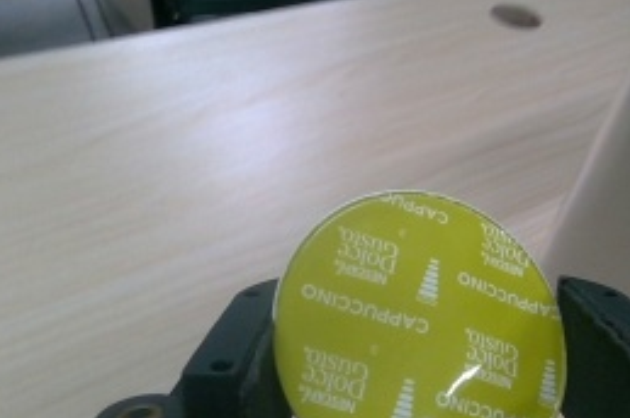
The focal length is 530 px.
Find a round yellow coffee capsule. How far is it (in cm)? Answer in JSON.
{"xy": [419, 343], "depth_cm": 8.2}
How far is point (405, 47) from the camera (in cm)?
43.3
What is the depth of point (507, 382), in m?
0.08
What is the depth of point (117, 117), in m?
0.33
